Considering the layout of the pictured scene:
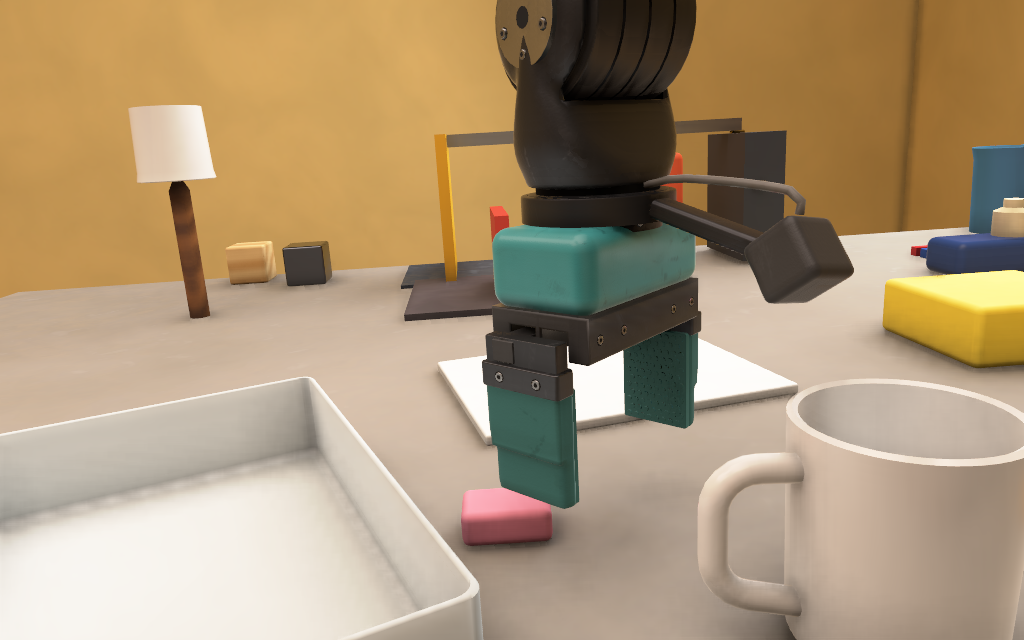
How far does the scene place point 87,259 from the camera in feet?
7.54

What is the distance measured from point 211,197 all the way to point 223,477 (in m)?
2.06

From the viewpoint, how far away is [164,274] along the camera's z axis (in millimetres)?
2325

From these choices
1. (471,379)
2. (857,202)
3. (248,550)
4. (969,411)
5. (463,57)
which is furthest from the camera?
(857,202)

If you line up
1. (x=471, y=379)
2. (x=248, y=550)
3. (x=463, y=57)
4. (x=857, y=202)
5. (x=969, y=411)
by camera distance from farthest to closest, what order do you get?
(x=857, y=202) > (x=463, y=57) > (x=471, y=379) > (x=248, y=550) > (x=969, y=411)

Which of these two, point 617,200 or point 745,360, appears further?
point 745,360

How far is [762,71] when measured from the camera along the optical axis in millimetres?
2308

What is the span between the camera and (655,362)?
14.92 inches

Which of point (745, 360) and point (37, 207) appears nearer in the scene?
point (745, 360)

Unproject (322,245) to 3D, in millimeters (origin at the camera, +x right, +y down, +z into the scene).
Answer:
(-289, -113, 1086)

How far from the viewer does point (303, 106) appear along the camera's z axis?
223.4 centimetres

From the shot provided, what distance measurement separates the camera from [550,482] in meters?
0.30

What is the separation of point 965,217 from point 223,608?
2.41 metres

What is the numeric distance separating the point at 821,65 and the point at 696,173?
20.53 inches

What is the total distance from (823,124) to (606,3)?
2381mm

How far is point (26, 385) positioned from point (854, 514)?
710 mm

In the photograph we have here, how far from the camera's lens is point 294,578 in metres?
0.33

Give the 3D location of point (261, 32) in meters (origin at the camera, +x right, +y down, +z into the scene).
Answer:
(-0.764, -0.877, 2.175)

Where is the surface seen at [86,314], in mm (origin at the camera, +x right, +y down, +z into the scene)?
(-580, -7, 972)

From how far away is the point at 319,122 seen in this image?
2.25 metres

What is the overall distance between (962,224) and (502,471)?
2.33 meters

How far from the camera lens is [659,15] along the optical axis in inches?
11.09

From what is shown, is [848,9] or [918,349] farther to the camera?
[848,9]
